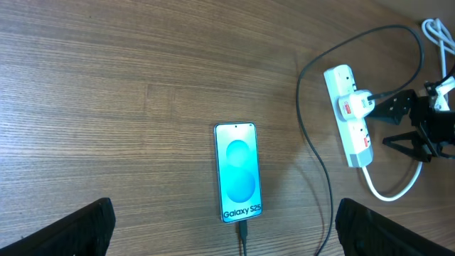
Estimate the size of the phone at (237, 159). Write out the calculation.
Physical size ~ 14.5 cm
Endpoints: (234, 123), (242, 219)
Size in pixels = sqrt((242 - 234)**2 + (219 - 123)**2) = 96 px
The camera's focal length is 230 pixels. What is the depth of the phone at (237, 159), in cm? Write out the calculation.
Distance = focal length * physical size / size in pixels = 230 * 14.5 / 96 = 34.7 cm
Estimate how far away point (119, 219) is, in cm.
28.2
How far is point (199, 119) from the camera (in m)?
0.34
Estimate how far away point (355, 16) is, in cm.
52.8
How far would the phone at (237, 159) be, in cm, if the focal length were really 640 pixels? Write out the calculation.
Distance = focal length * physical size / size in pixels = 640 * 14.5 / 96 = 96.7 cm
